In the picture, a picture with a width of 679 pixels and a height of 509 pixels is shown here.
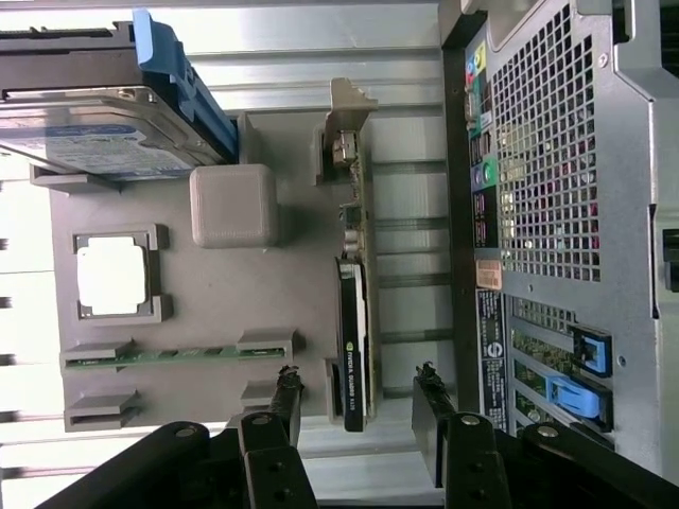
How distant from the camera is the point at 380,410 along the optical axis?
0.979 ft

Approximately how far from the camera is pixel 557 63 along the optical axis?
17.3cm

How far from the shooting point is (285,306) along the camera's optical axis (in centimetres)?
28.9

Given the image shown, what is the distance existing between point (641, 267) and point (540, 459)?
0.257 feet

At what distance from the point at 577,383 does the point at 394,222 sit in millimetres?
160

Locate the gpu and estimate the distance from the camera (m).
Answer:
[357,319], 0.212 m

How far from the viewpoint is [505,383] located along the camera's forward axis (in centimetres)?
28.0

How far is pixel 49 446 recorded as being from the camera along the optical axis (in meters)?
0.292

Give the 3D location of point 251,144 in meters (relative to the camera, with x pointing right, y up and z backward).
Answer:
(-0.054, 0.071, -0.260)

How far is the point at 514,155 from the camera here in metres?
0.216

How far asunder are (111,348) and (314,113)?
20.3 cm

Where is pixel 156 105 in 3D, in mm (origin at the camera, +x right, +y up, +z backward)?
(-65, 55, -148)

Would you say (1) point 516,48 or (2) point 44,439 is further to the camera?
(2) point 44,439

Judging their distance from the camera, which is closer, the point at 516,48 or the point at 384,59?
the point at 516,48

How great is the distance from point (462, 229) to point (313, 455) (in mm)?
190

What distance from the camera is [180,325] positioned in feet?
0.935

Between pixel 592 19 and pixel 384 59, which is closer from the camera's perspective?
pixel 592 19

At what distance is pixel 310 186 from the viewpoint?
28.8cm
